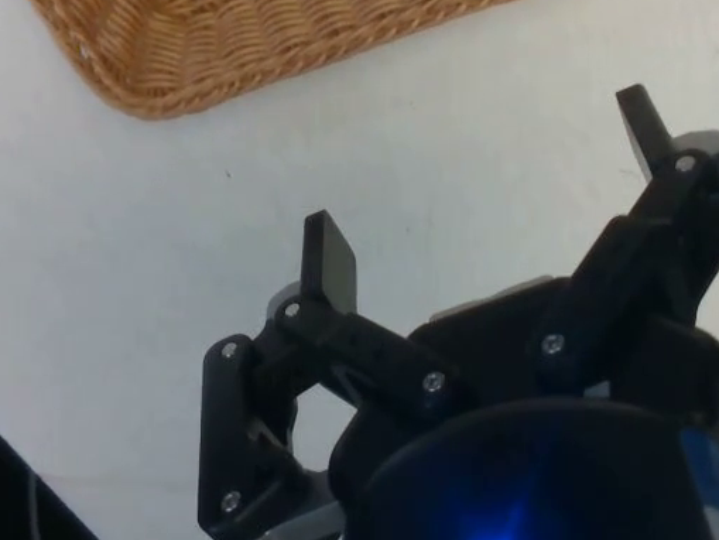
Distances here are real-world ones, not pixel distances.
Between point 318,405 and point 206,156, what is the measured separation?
23.8 cm

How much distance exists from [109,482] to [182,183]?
12.84 inches

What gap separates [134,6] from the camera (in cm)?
45.9

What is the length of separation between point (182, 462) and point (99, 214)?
25.8 centimetres

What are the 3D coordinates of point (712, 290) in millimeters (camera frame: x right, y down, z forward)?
(251, 15, 610)

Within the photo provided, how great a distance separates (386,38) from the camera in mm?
424

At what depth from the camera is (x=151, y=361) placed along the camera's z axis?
0.66 m

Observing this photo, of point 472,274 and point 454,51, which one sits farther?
point 472,274

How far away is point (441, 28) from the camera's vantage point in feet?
1.60

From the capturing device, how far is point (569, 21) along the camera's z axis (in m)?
0.48

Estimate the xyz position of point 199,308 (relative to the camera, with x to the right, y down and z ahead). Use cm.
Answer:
(-11.5, 2.8, 62.1)

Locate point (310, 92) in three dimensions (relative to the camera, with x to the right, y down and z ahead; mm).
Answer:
(-29, -105, 513)

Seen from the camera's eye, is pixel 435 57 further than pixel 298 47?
Yes

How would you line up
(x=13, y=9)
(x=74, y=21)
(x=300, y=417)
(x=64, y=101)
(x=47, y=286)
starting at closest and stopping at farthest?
(x=74, y=21) → (x=13, y=9) → (x=64, y=101) → (x=47, y=286) → (x=300, y=417)

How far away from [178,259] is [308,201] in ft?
0.34

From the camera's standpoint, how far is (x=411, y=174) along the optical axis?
1.799 ft

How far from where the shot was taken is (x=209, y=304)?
2.030 feet

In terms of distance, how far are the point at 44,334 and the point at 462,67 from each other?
14.25 inches

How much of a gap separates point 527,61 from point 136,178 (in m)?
0.25

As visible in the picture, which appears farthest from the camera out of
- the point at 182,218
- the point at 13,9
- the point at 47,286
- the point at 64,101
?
the point at 47,286

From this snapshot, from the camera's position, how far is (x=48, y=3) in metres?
0.42

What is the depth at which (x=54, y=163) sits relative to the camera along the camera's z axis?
1.790 feet

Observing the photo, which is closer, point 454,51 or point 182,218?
point 454,51
